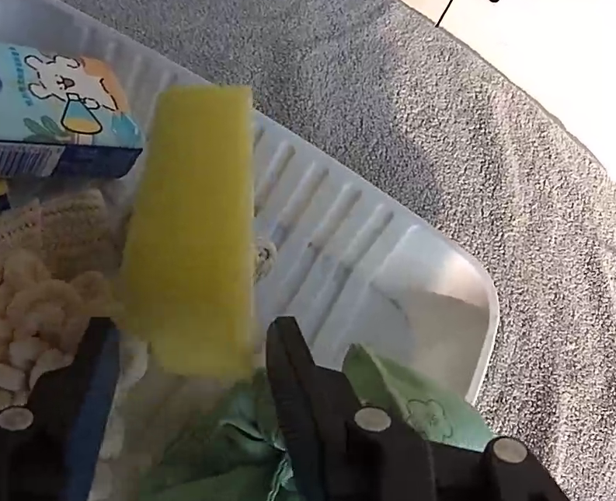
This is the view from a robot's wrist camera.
Operator: camera to the point at (120, 186) distance pls
Report lengths in centimetres. A rough figure will do.
Robot: 18
Operator: camera to the point at (346, 369) distance pls
Report lengths in centimetres. A rough figure will do.
Robot: 13
Operator: camera to the point at (596, 247) distance pls
Report lengths in centimetres. A rough figure will do.
Robot: 27
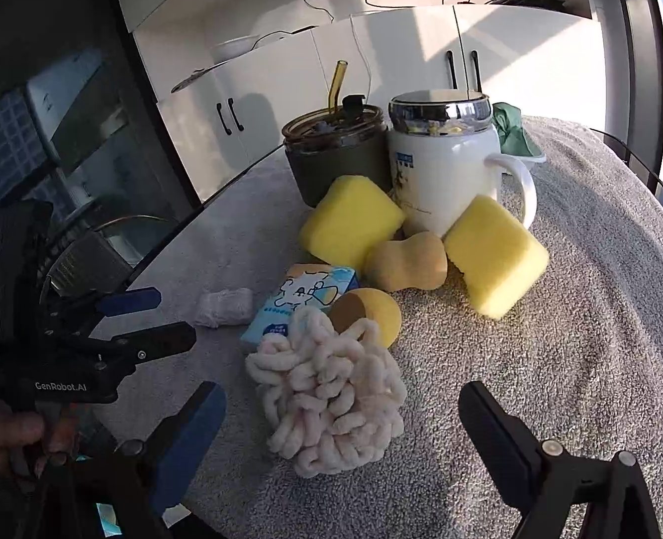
Operator: camera to the point at (427, 533) distance pls
Report lengths in centimetres. A rough figure will do.
Robot: 9
Operator: camera to the point at (437, 222) distance pls
Report lengths in centimetres. A rough figure will do.
Robot: 21
Operator: camera to the point at (439, 328) distance pls
Report lengths in centimetres. A rough figure will do.
Robot: 18
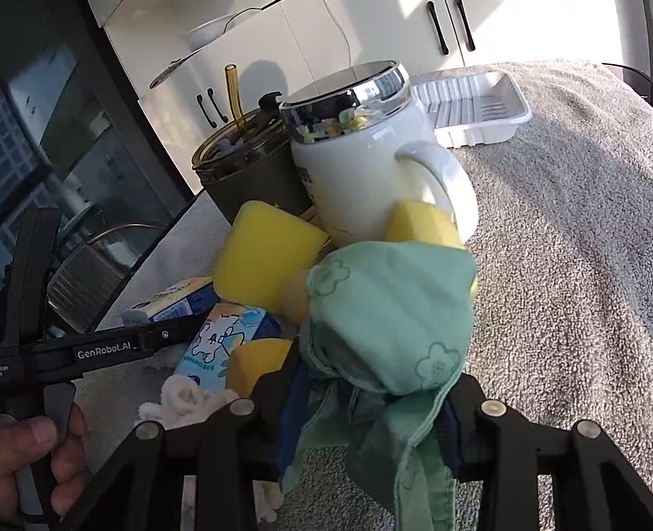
Operator: camera to the point at (179, 413) distance pls
Report lengths in centimetres. A rough figure will do.
Robot: 12
Operator: camera to the point at (429, 22) distance pls
Report lengths in centimetres. A rough figure will do.
Robot: 55
Operator: camera to the point at (213, 147) distance pls
Report lengths in centimetres. A rough figure will do.
Robot: 23
